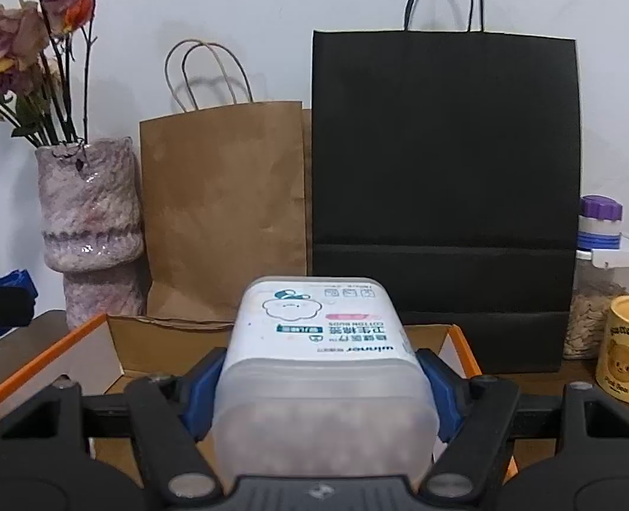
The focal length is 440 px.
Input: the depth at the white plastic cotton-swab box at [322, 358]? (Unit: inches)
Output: Around 4.3 inches.
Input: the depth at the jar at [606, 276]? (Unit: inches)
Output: Around 14.5 inches.
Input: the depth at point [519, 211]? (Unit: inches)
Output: Around 14.3 inches.
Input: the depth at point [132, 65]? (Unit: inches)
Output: Around 19.8 inches.
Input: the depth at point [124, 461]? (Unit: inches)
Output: Around 10.7 inches.
